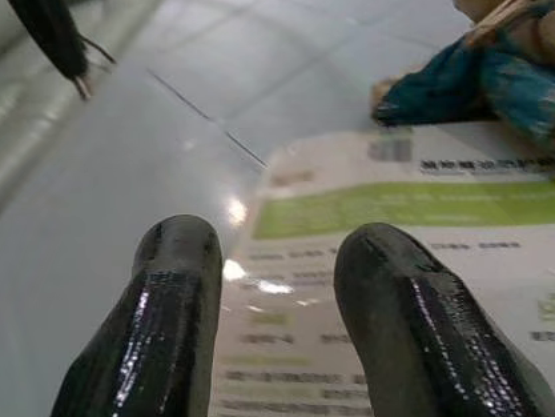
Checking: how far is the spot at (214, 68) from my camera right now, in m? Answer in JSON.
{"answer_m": 0.324}
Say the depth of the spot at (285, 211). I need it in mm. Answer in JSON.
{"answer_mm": 207}
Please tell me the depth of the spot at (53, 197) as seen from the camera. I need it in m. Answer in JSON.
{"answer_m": 0.256}
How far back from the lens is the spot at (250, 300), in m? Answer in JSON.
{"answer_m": 0.177}
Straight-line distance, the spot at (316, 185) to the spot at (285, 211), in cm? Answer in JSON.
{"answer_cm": 1.7}
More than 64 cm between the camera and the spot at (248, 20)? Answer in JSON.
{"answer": false}
